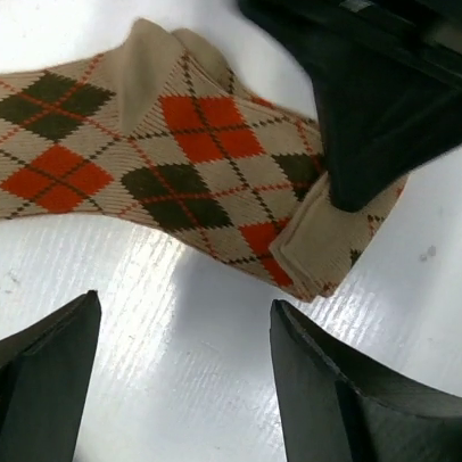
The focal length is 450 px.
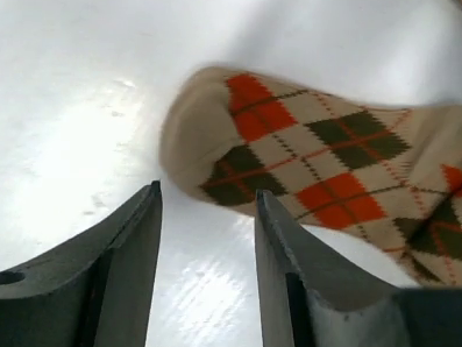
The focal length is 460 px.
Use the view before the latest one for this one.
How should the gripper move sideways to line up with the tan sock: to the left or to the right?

Left

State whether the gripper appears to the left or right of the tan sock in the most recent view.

Left

